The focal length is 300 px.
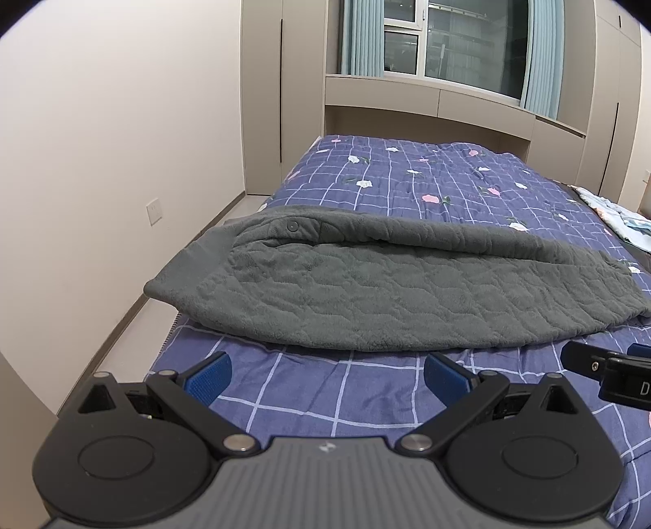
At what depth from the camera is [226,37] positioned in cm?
124.6

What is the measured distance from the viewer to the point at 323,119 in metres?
1.679

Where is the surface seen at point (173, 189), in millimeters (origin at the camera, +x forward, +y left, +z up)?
(1232, 718, 431)

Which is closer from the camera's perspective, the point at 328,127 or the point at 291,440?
the point at 291,440

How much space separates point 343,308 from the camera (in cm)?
33.5

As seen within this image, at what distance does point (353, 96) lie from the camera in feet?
5.196

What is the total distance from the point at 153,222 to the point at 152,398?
1.298m

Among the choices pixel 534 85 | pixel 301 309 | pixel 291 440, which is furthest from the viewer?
pixel 534 85

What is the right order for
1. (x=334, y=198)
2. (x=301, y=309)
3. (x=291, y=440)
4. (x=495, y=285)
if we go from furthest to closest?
1. (x=334, y=198)
2. (x=495, y=285)
3. (x=301, y=309)
4. (x=291, y=440)

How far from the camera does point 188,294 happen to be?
0.987 feet

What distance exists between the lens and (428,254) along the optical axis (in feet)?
1.391

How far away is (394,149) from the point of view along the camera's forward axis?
3.596 ft

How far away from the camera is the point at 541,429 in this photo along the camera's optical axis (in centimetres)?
5.4

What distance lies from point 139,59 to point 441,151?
134.1cm

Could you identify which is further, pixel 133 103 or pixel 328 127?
pixel 328 127

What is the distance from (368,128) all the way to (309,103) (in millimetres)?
442

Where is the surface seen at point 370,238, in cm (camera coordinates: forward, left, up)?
(42.6, -6.0, 6.3)

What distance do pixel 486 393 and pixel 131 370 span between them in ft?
3.701

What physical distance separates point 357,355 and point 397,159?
870 millimetres

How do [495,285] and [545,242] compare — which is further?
[545,242]

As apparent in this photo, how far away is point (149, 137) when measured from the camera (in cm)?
98.3

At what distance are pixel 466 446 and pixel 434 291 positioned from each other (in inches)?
12.91

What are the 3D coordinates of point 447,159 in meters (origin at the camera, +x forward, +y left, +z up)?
(1.054, -0.468, 0.482)
